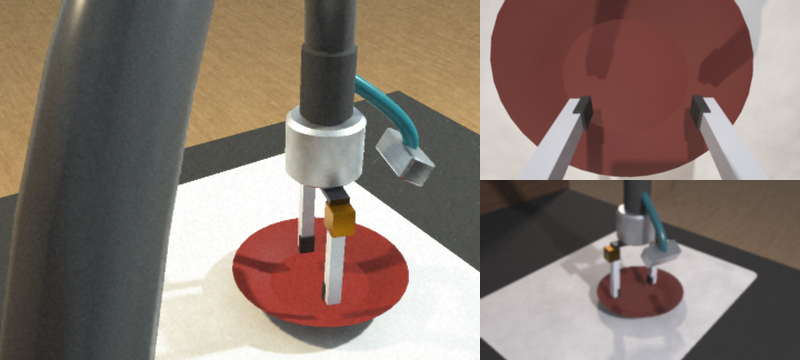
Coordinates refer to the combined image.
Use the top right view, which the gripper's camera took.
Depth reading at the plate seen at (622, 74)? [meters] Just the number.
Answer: 0.138
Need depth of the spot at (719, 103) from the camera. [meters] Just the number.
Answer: 0.138
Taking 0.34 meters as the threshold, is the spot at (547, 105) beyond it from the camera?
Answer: No
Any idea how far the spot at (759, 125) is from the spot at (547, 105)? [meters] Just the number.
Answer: 0.190
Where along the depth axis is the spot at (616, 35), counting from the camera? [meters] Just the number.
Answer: 0.124
